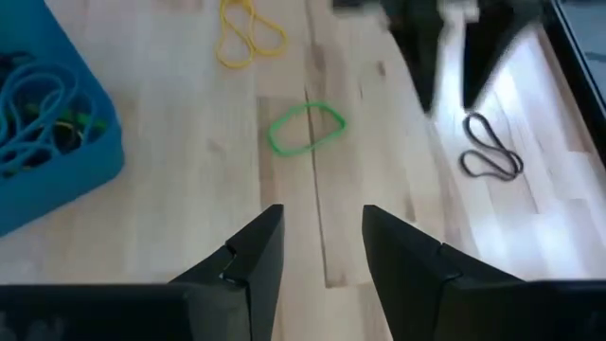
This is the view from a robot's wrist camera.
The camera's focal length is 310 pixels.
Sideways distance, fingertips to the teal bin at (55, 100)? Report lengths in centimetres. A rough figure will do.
left 16 cm
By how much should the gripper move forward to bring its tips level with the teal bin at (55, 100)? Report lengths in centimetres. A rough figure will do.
9 cm
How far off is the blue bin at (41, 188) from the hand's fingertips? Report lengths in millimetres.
151 mm
